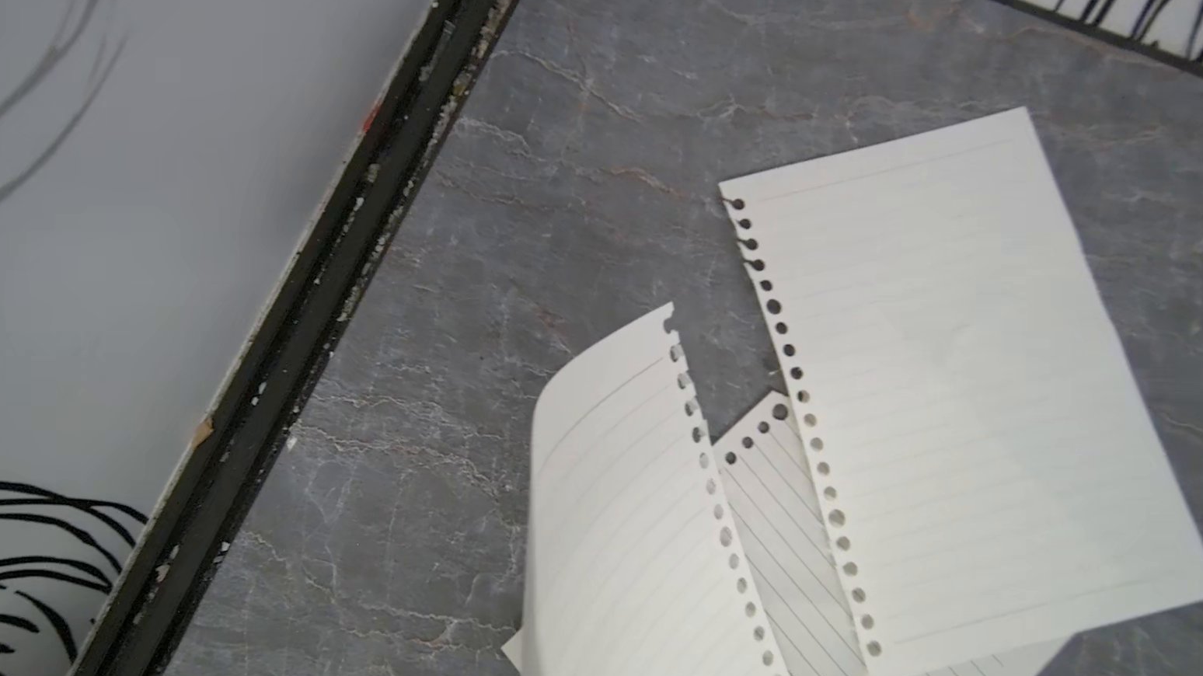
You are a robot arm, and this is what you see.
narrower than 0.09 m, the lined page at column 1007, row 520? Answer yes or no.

no

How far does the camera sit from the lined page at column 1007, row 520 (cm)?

21.1 cm

